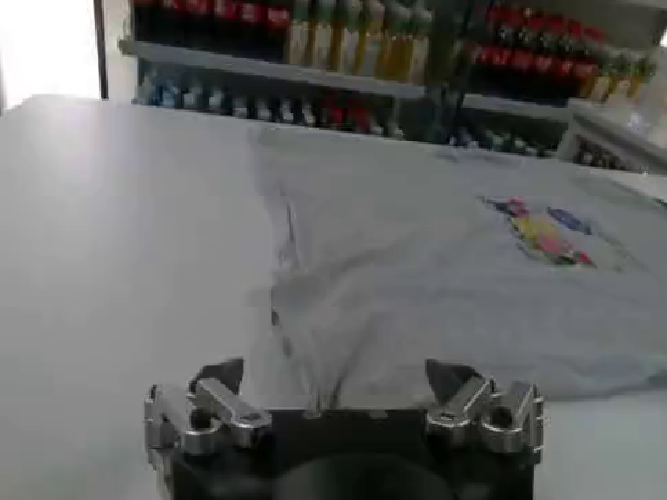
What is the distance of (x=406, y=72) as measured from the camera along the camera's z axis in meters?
1.387

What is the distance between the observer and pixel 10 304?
27.6cm

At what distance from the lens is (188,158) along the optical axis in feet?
1.664

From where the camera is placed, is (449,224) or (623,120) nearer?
(449,224)

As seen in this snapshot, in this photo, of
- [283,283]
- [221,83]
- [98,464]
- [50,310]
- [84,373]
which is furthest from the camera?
[221,83]

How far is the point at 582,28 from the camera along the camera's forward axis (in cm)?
148.6

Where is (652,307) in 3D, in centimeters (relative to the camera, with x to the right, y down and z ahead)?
(29.0, 5.3, 42.8)

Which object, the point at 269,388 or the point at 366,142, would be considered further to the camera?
the point at 366,142

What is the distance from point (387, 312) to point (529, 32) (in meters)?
1.375

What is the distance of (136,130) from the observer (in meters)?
0.547

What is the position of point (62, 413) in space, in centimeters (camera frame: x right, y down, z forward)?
(-13.8, 8.3, 22.2)

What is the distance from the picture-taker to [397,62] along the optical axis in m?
1.371

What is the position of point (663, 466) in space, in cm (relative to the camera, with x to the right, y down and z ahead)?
(19.5, 12.8, 27.7)

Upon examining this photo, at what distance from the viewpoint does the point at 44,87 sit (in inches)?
71.19

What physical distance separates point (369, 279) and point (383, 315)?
0.043m

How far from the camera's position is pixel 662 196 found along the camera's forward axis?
28.47 inches

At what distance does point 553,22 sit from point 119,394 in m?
1.659

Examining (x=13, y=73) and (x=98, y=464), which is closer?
(x=98, y=464)

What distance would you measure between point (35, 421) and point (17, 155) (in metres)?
0.331

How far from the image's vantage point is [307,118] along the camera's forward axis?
55.83 inches

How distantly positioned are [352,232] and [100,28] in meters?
1.044

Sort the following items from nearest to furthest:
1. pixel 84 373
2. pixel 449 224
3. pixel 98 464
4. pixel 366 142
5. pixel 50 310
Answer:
pixel 98 464 < pixel 84 373 < pixel 50 310 < pixel 449 224 < pixel 366 142

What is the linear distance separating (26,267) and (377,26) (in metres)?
1.244
